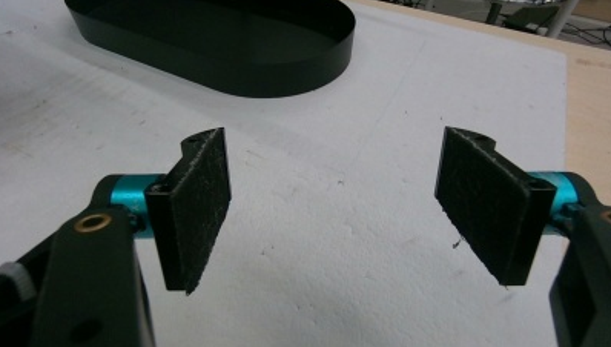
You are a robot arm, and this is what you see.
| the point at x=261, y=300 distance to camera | 15 centimetres |
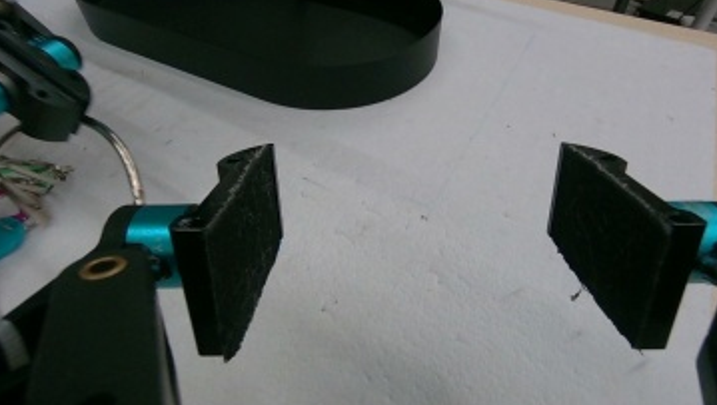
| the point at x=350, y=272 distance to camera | 18 centimetres |
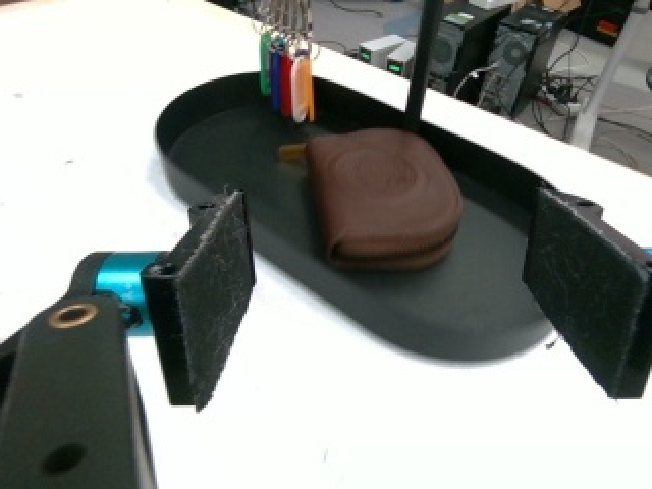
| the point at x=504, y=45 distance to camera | 149 centimetres |
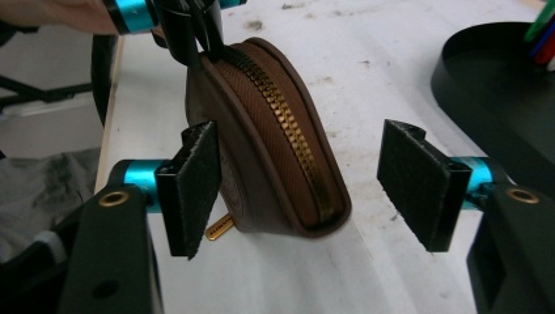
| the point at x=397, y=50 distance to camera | 31 centimetres |
